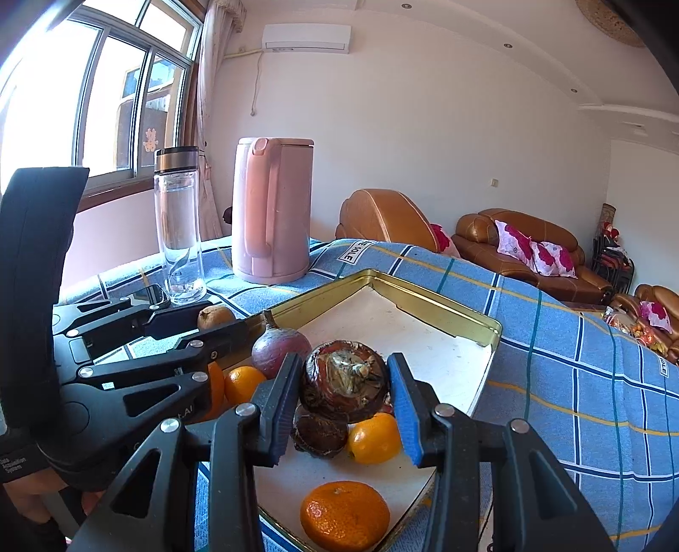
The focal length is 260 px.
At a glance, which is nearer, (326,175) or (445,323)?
(445,323)

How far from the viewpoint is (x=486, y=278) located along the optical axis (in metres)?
0.353

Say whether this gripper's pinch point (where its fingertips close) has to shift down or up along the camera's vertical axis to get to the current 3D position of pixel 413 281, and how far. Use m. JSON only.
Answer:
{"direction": "up", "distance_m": 0.052}

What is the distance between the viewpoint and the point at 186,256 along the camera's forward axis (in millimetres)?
308

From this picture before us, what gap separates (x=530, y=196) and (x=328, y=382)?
335.5 cm

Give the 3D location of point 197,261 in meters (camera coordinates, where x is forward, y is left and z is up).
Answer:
(0.327, 0.205, 0.044)

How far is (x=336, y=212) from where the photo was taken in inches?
94.64

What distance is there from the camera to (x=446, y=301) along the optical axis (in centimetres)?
30.1

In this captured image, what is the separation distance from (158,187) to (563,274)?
119.53 inches

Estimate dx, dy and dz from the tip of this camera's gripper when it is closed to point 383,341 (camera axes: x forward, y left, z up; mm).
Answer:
(158, -45, -18)

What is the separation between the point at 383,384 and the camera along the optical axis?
10.3 centimetres

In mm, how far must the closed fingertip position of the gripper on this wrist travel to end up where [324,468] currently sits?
87

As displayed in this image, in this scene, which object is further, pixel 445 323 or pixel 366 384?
pixel 445 323

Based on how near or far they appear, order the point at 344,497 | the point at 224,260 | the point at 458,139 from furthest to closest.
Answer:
the point at 458,139 > the point at 224,260 > the point at 344,497

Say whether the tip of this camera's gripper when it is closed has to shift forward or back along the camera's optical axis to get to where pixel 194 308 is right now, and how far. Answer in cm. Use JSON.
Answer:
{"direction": "forward", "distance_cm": 2.7}

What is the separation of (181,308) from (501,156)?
3.096m

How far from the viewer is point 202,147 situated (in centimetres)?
176.1

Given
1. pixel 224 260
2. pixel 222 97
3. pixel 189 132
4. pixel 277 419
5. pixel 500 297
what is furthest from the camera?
pixel 222 97

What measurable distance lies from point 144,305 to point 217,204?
8.388 feet

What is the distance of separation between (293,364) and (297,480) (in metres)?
0.099

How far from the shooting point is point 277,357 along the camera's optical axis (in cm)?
19.2

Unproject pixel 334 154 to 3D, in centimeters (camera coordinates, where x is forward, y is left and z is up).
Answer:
(215.2, 7.7, 126.4)

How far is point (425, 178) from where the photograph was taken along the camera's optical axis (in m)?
2.279

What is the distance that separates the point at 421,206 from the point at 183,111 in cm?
236.1

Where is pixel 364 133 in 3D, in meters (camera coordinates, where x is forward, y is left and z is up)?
(2.070, -0.203, 1.457)

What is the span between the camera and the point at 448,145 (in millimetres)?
2127
